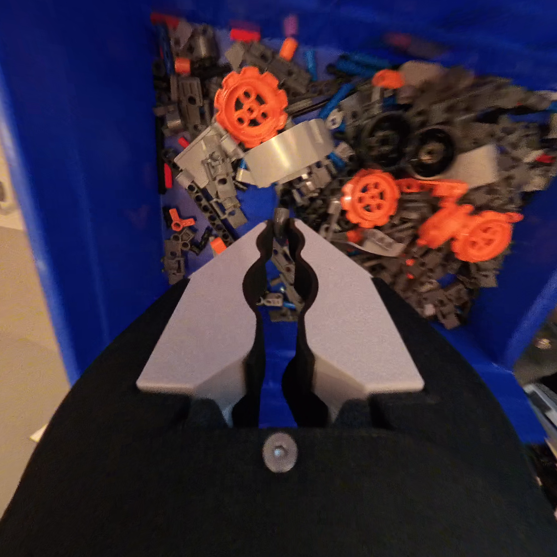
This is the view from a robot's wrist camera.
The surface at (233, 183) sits 181 mm from the camera.
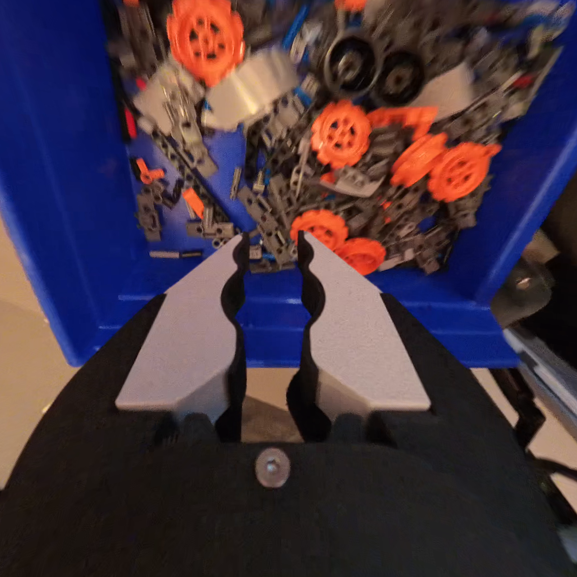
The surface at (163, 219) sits 216 mm from the camera.
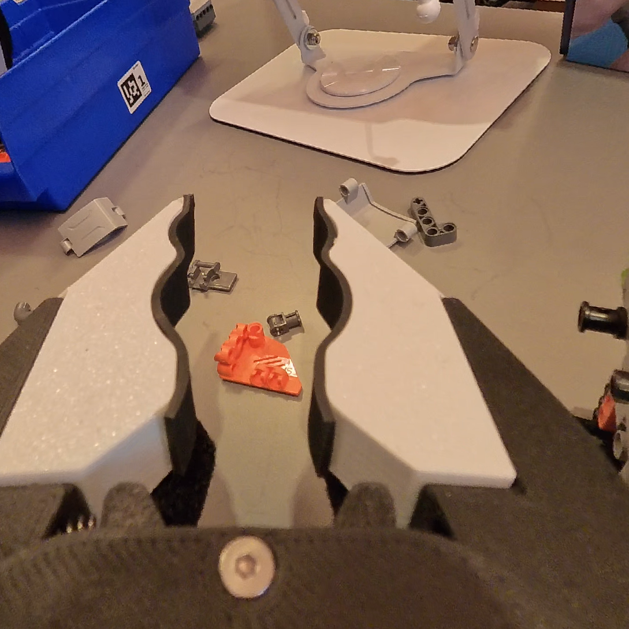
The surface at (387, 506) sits 64 mm from the camera.
